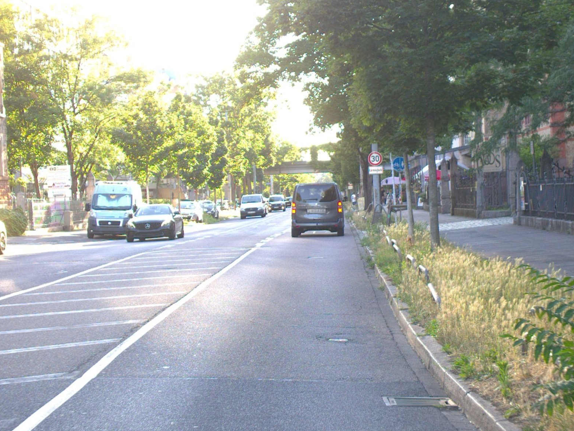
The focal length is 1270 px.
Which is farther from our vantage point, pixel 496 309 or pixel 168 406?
pixel 496 309

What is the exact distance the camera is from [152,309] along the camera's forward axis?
17.0 metres

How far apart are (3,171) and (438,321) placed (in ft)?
184

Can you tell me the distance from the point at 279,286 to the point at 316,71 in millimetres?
33218

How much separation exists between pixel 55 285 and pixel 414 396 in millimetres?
13052

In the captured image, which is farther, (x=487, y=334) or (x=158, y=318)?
(x=158, y=318)

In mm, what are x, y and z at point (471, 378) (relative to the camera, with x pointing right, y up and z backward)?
(1444, -1267, -9941)

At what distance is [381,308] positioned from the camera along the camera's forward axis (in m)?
17.4

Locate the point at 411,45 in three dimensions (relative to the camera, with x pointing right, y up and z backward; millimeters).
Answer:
(2001, 2709, -20351)

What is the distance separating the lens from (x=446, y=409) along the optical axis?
9.41 metres

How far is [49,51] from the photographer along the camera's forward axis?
79262mm

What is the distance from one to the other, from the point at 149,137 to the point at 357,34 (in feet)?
155

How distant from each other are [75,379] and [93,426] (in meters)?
2.22

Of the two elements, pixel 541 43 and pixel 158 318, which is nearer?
pixel 158 318

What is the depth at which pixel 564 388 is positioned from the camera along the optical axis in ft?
25.8

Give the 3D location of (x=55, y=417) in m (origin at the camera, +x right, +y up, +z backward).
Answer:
(-1.61, -1.40, -8.83)

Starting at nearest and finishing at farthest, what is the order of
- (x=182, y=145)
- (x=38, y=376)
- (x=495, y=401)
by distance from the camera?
(x=495, y=401), (x=38, y=376), (x=182, y=145)

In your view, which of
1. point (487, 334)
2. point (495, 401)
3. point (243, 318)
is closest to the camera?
point (495, 401)

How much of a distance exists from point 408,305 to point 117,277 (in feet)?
30.2

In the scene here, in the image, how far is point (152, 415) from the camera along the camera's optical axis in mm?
8879

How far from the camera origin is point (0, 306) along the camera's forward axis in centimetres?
1804

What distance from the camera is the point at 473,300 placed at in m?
13.8

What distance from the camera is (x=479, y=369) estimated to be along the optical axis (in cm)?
996
